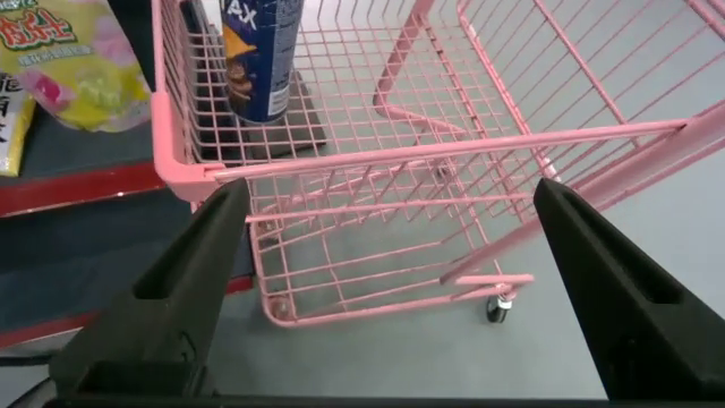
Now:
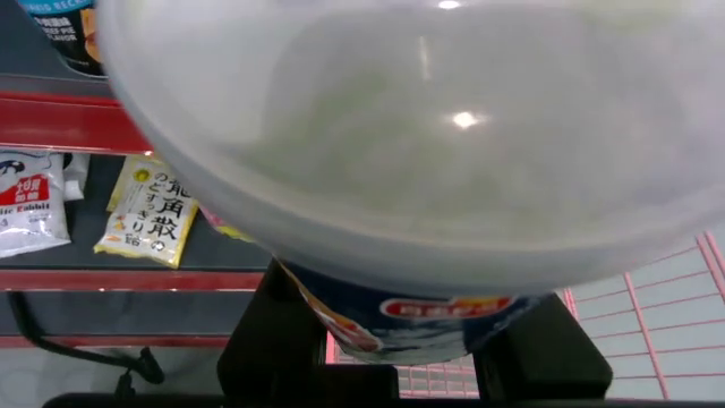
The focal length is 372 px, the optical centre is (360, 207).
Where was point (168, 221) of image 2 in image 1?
out of view
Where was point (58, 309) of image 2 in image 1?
out of view
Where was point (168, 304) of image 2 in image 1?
[78, 277]
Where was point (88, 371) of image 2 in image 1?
out of view
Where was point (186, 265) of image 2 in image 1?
[31, 172]
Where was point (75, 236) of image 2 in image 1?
out of view
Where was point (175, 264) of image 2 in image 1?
[12, 172]
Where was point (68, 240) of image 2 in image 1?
out of view
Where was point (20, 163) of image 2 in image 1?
out of view
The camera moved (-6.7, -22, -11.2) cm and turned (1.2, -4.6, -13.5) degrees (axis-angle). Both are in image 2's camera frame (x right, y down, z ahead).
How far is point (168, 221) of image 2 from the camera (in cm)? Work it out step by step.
In image 1: out of view, so can't triangulate
Depth ≈ 60.8 cm
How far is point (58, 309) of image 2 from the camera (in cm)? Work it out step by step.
In image 1: out of view, so can't triangulate
Depth ≈ 92.1 cm
